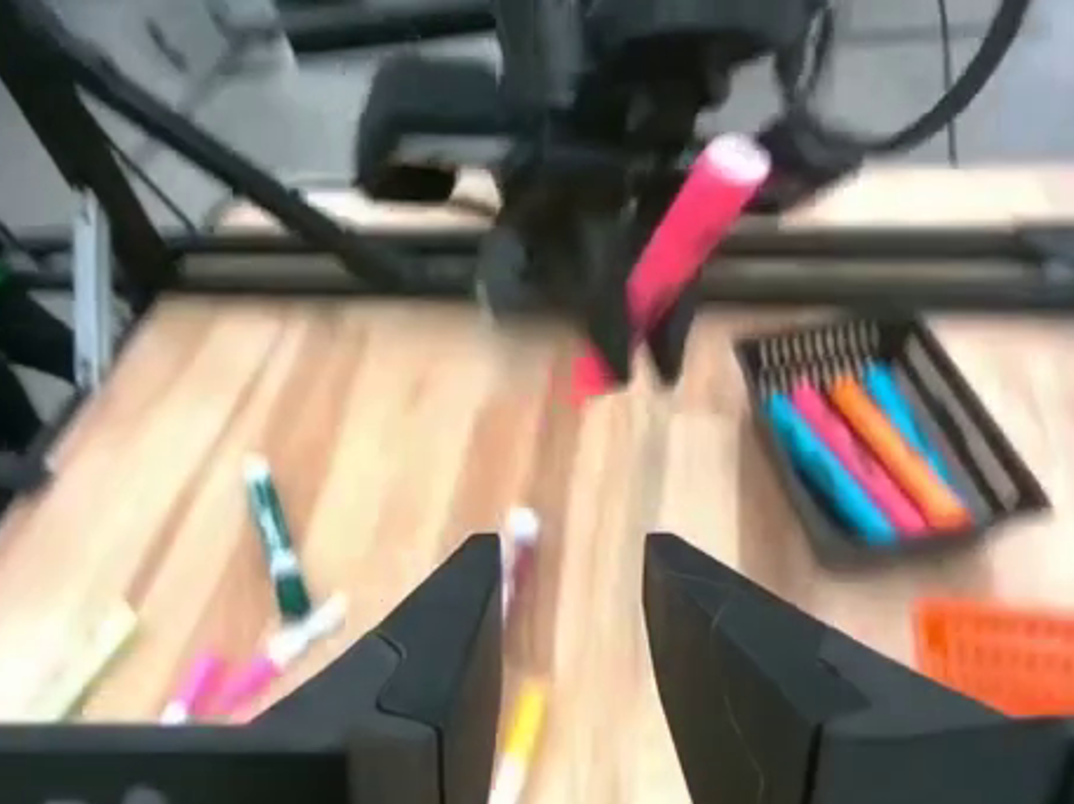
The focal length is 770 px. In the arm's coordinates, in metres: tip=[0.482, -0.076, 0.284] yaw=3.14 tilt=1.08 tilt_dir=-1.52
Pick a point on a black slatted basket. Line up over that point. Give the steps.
Black slatted basket: pixel (891, 440)
Spot straight below the gripper: below the picture
Error right in the picture ≈ 0.188 m
Error up in the picture ≈ 0.220 m
Picture right, in the arm's axes = (cos(yaw), sin(yaw)) = (cos(3.14), sin(3.14)) = (-1.000, 0.002)
Picture up, in the arm's axes = (-sin(yaw), cos(yaw)) = (-0.002, -1.000)
Move = error right · picture right + error up · picture up = 0.188 · (-1.000, 0.002) + 0.220 · (-0.002, -1.000) = (-0.188, -0.220) m
New position = tip + move = (0.482, -0.076) + (-0.188, -0.220) = (0.294, -0.296) m
Length of the move = √((-0.188)² + (-0.220)²) = 0.289 m
Lined up before moving (within 0.02 m)? 0.289 ≥ 0.02, so no
